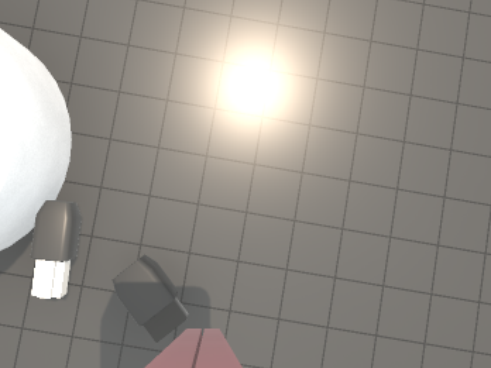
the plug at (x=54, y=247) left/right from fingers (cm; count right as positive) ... -6.1
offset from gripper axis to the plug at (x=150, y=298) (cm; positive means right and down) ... [-2.3, -0.4]
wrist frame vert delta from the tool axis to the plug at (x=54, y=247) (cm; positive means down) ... -2.3
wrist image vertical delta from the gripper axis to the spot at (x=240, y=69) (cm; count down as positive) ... -9.9
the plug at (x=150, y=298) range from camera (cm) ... 15.5
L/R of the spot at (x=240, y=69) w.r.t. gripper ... right
